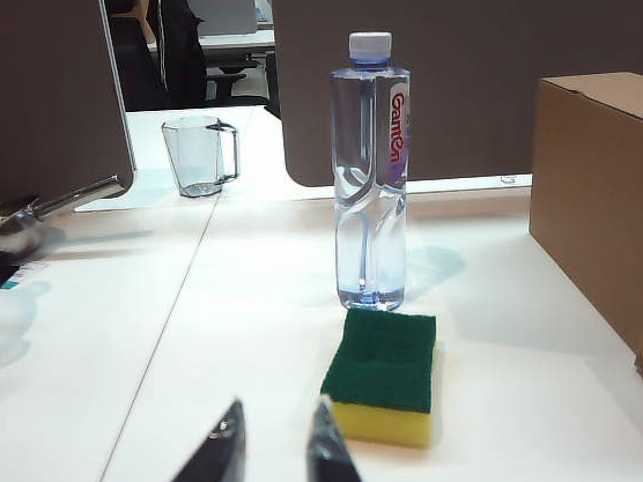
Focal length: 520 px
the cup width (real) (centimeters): 10
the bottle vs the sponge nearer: sponge
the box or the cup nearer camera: box
